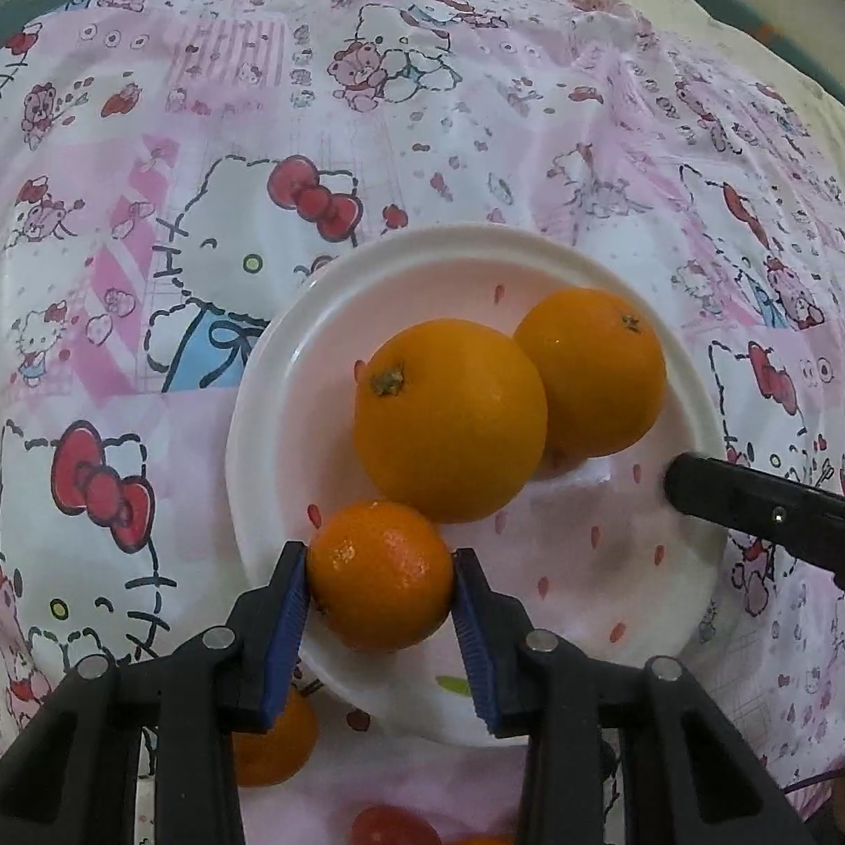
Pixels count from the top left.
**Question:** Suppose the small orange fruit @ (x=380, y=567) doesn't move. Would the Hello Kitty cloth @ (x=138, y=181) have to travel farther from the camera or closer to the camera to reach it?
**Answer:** closer

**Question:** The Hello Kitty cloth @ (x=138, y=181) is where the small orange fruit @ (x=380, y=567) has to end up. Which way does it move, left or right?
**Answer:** left

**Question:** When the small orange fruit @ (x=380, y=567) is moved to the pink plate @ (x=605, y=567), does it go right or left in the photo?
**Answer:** right

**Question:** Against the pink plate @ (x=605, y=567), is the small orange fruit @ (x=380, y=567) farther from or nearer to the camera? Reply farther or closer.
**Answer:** closer

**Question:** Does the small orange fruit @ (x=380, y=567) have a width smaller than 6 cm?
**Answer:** Yes.

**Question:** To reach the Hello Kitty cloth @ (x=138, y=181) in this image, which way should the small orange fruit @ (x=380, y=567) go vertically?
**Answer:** up

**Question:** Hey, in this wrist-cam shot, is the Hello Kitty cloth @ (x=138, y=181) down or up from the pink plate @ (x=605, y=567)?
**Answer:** up

